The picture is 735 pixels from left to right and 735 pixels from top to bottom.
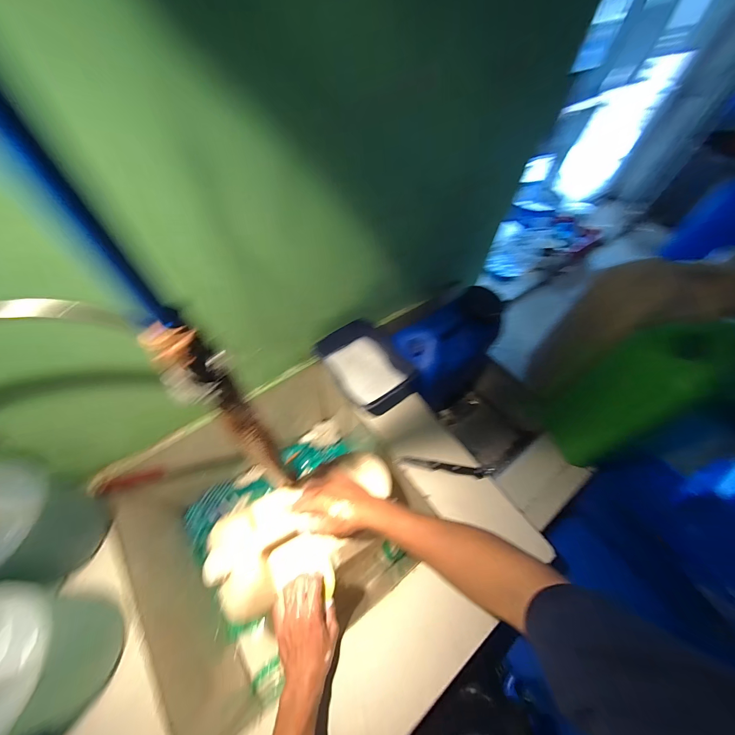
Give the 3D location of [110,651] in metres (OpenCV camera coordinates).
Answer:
(-0.401, 0.443, 0.481)

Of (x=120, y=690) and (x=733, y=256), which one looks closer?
(x=120, y=690)

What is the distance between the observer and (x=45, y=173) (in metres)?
0.117

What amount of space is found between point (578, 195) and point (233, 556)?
2.335m

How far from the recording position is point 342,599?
2.720ft

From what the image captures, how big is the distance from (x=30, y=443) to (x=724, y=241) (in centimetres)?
202.2

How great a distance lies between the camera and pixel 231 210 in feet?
1.403

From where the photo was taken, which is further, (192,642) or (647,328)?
(192,642)

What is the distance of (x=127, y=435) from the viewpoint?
23.01 inches

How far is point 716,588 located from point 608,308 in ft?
2.175

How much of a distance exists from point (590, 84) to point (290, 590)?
1.571 m

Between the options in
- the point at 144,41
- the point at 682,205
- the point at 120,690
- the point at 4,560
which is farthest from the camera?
the point at 682,205

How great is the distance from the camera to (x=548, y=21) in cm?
60.6

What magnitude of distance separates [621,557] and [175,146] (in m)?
1.189

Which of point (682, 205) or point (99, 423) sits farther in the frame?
point (682, 205)

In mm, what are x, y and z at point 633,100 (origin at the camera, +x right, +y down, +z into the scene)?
(1259, -1265, 1462)

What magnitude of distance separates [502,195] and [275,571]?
103.1 centimetres

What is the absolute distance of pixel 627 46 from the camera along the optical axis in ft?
3.096

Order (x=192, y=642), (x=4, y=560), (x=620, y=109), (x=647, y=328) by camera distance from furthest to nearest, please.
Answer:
1. (x=620, y=109)
2. (x=192, y=642)
3. (x=647, y=328)
4. (x=4, y=560)

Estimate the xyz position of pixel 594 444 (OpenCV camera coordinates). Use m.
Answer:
(0.576, 0.195, 0.785)

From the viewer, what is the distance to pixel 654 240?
4.661 feet

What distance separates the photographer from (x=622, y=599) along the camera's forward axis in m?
0.720

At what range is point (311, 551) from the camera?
1.816ft
